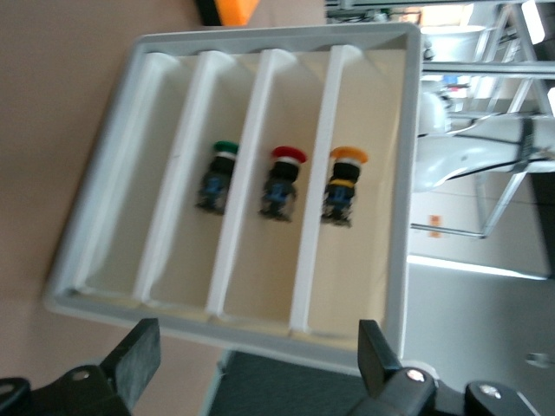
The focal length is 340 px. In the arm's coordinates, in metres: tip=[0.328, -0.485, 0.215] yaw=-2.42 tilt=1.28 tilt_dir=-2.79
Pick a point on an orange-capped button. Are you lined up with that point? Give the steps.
Orange-capped button: pixel (343, 186)
Going straight down, the gripper lands: left of the image
Gap right in the image ≈ 0.200 m
Gap up in the image ≈ 0.005 m
Image right, in the arm's axes = (cos(yaw), sin(yaw)) = (cos(-2.42), sin(-2.42)) = (-0.751, -0.661)
Image up, in the arm's axes = (-sin(yaw), cos(yaw)) = (0.661, -0.751)
Move = gap right * image right + gap up * image up = 0.200 * (-0.751, -0.661) + 0.005 * (0.661, -0.751) = (-0.147, -0.136) m
Goal = tip + move = (0.328, -0.485) + (-0.147, -0.136) = (0.181, -0.621) m
Length of the move = sqrt((-0.147)^2 + (-0.136)^2) = 0.200 m
Lined up (within 0.02 m)? 0.200 >= 0.02, so no
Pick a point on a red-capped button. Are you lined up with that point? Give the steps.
Red-capped button: pixel (282, 181)
Going straight down, the gripper lands: left of the image
Gap right in the image ≈ 0.207 m
Gap up in the image ≈ 0.002 m
Image right, in the arm's axes = (cos(yaw), sin(yaw)) = (cos(-2.42), sin(-2.42)) = (-0.751, -0.661)
Image up, in the arm's axes = (-sin(yaw), cos(yaw)) = (0.661, -0.751)
Move = gap right * image right + gap up * image up = 0.207 * (-0.751, -0.661) + 0.002 * (0.661, -0.751) = (-0.154, -0.138) m
Goal = tip + move = (0.328, -0.485) + (-0.154, -0.138) = (0.174, -0.623) m
Length of the move = sqrt((-0.154)^2 + (-0.138)^2) = 0.207 m
Lined up (within 0.02 m)? 0.207 >= 0.02, so no
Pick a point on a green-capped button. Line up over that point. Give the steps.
Green-capped button: pixel (218, 178)
Going straight down, the gripper lands: left of the image
Gap right in the image ≈ 0.190 m
Gap up in the image ≈ 0.006 m
Image right, in the arm's axes = (cos(yaw), sin(yaw)) = (cos(-2.42), sin(-2.42)) = (-0.751, -0.661)
Image up, in the arm's axes = (-sin(yaw), cos(yaw)) = (0.661, -0.751)
Move = gap right * image right + gap up * image up = 0.190 * (-0.751, -0.661) + 0.006 * (0.661, -0.751) = (-0.139, -0.130) m
Goal = tip + move = (0.328, -0.485) + (-0.139, -0.130) = (0.189, -0.615) m
Length of the move = sqrt((-0.139)^2 + (-0.130)^2) = 0.190 m
Lined up before moving (within 0.02 m)? 0.190 >= 0.02, so no
